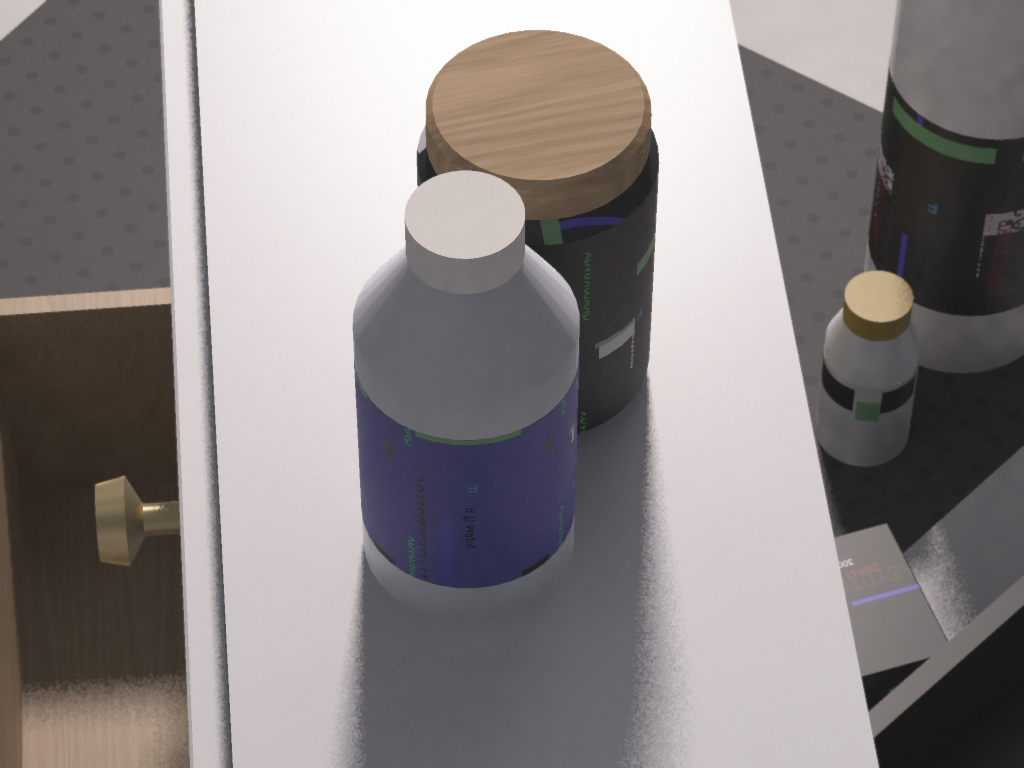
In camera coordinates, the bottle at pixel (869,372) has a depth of 4.9 ft.
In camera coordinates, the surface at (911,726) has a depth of 4.6 ft.
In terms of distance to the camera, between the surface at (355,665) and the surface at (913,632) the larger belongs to the surface at (913,632).
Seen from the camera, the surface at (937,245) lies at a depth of 5.0 ft.
